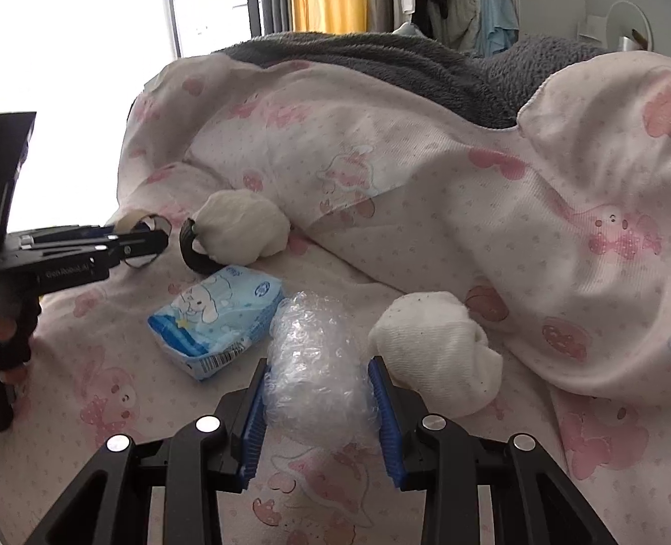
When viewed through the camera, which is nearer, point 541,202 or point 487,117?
point 541,202

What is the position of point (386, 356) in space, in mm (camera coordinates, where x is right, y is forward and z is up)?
(23, 133, -37)

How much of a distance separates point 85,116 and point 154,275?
1.50 m

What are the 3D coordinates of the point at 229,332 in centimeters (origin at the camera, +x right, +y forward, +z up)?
(-5.7, 15.7, -3.2)

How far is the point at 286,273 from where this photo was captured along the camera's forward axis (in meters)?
0.22

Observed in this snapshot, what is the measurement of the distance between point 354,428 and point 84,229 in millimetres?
237

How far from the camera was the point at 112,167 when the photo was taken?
1.25 metres

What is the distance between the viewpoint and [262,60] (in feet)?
1.04

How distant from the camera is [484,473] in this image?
60 millimetres

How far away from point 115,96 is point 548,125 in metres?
1.88

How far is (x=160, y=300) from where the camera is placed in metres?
0.19

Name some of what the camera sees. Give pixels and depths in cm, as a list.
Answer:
- blue tissue pack (216, 328): 16.0 cm

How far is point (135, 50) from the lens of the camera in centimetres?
121.5

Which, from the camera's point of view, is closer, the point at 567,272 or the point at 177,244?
the point at 567,272

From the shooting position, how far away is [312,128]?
0.755ft

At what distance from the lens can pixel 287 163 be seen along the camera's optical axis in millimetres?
238

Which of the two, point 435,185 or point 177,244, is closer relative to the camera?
point 435,185

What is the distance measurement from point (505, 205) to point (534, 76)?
0.11 metres
